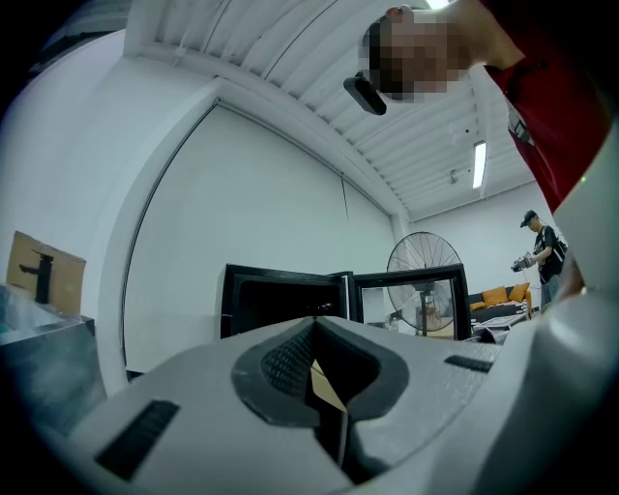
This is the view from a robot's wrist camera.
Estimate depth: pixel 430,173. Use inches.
92.5 in

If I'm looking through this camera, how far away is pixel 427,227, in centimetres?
357.5 cm

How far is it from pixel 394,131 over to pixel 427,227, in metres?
3.116 m

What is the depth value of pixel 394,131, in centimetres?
166.4 cm

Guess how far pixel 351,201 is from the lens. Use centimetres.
219.0 cm

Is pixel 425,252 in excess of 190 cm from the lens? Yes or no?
no

